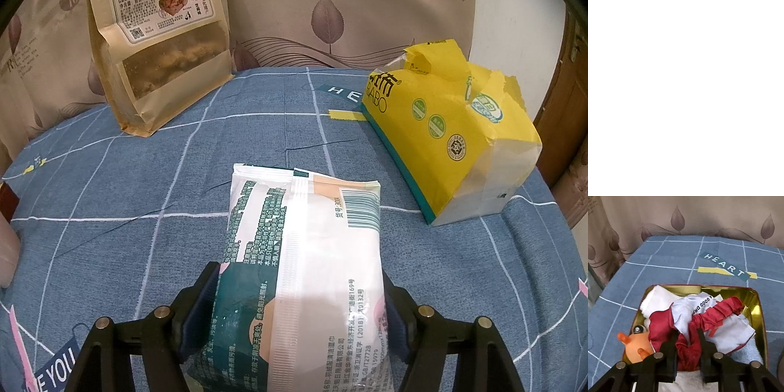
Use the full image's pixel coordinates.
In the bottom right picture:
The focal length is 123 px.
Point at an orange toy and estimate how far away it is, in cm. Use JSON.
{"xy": [638, 343], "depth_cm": 11.3}
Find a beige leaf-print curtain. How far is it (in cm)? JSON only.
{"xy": [709, 210], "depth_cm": 28.8}
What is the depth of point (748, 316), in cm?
18.0
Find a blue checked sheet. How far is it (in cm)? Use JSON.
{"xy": [669, 260], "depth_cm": 30.5}
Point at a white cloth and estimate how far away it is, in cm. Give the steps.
Pixel: (657, 298)
Edges: (642, 314), (668, 290)
Size in the image = √((668 - 642)² + (314 - 290)²) = 35 px
Physical size ≈ 5.3 cm
Depth = focal length · physical size / size in the image = 123 · 5.3 / 35 = 18.6 cm
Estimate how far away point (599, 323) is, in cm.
21.2
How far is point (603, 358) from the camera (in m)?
0.172
